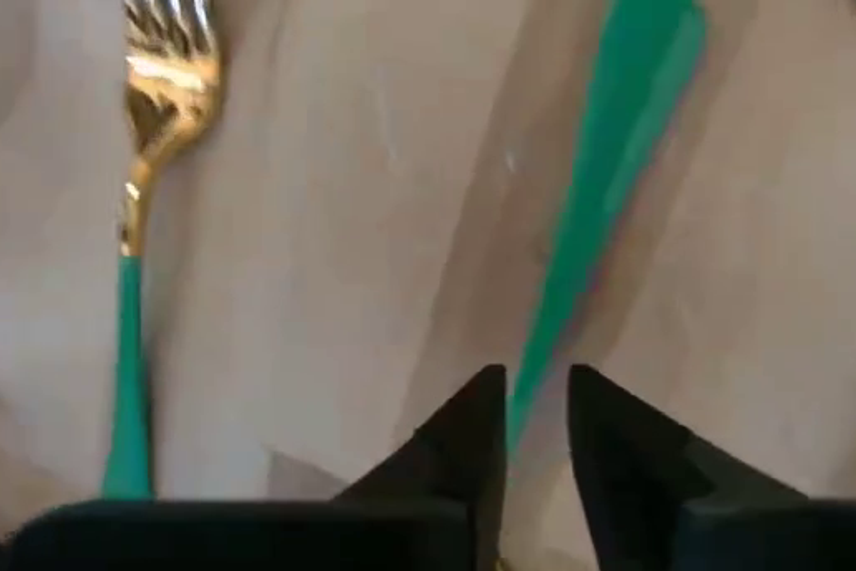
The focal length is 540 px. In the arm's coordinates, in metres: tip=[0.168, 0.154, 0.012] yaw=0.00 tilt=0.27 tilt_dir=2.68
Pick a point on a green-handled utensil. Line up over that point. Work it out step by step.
Green-handled utensil: at (652, 39)
Where the gripper would land: (553, 352)
Error right in the image ≈ 0.019 m
Error up in the image ≈ 0.069 m
Image right, in the arm's axes = (cos(yaw), sin(yaw)) = (cos(0.00), sin(0.00)) = (1.000, 0.000)
Image up, in the arm's axes = (-sin(yaw), cos(yaw)) = (0.000, 1.000)
Move = error right * image right + error up * image up = 0.019 * (1.000, 0.000) + 0.069 * (0.000, 1.000) = (0.019, 0.069) m
Goal = tip + move = (0.168, 0.154) + (0.019, 0.069) = (0.187, 0.223) m
Distance to move = sqrt(0.019^2 + 0.069^2) = 0.072 m
Lined up before the move (within 0.02 m)? 0.072 >= 0.02, so no
